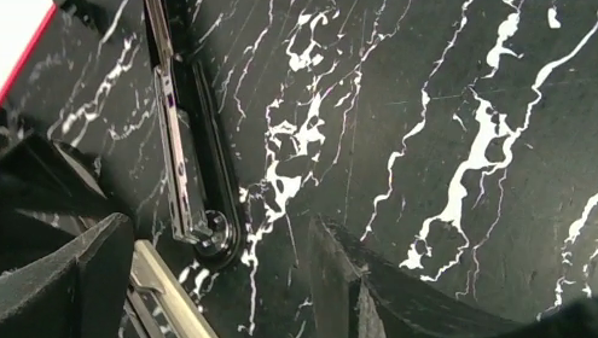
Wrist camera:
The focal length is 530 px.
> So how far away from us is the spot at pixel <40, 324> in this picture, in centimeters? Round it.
approximately 8cm
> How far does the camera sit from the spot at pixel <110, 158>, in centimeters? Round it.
approximately 42cm
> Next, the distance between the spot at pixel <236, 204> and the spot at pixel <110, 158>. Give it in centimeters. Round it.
approximately 15cm
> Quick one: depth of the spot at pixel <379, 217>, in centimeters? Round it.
approximately 28cm
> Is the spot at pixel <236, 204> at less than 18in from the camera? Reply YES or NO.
YES
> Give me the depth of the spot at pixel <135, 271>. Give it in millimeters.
approximately 349mm
